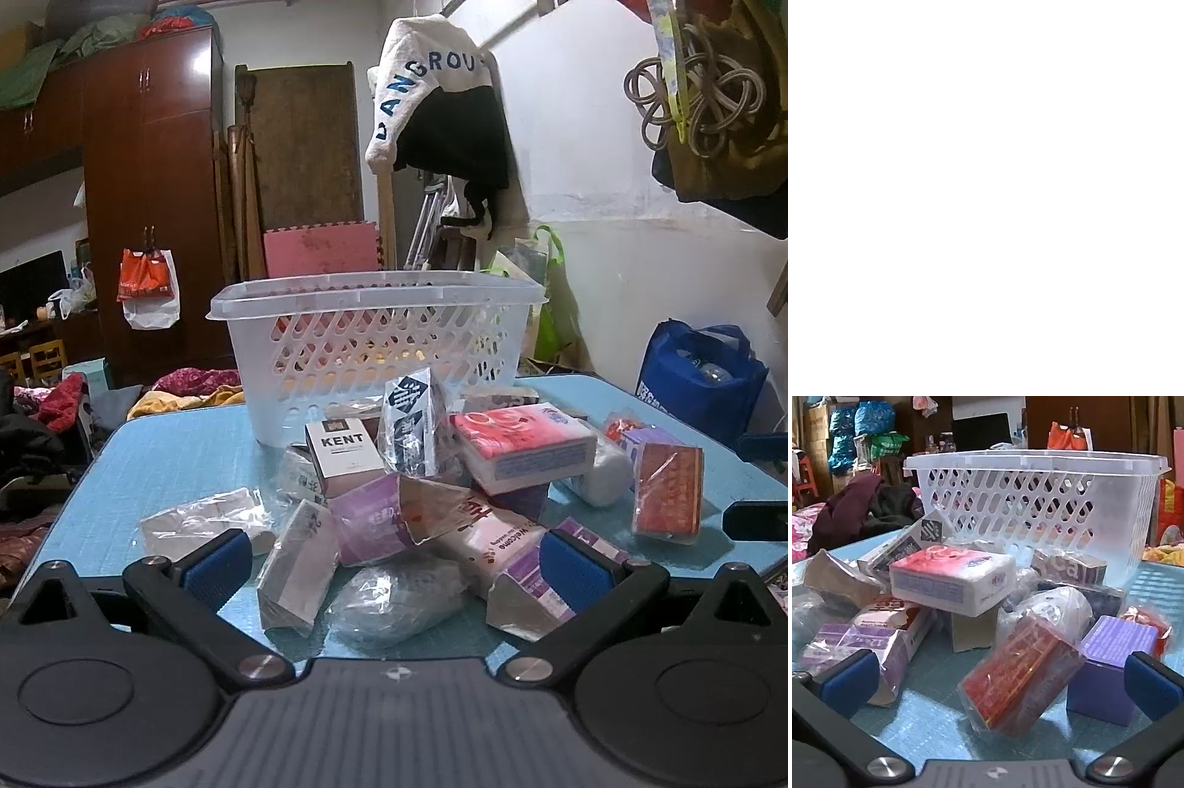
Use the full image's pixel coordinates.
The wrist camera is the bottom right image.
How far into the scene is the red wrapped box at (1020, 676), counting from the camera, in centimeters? 17.7 centimeters
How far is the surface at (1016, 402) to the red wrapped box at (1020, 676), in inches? 127.2 inches
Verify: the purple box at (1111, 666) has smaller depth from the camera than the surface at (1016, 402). Yes
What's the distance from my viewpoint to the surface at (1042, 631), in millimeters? 183 millimeters
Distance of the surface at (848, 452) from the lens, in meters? 3.170 meters
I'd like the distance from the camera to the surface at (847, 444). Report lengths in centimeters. 315.8 centimeters
